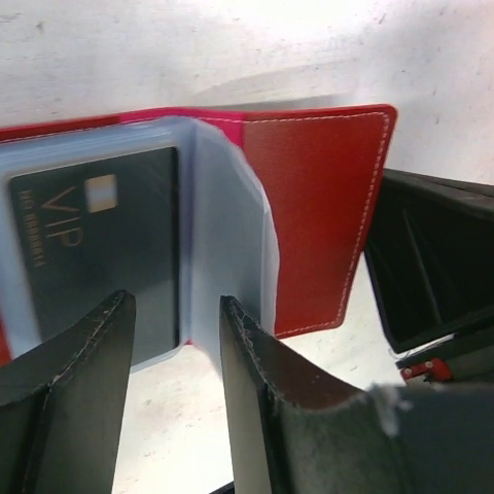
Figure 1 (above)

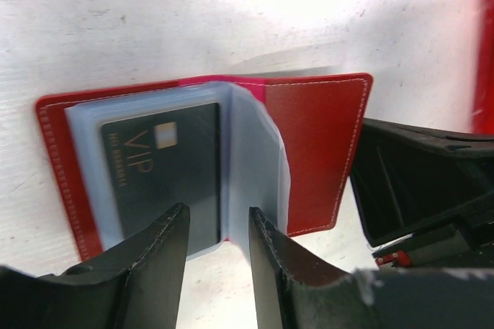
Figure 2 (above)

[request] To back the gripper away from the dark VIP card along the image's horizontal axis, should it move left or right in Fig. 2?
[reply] right
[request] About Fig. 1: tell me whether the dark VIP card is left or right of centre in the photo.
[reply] left
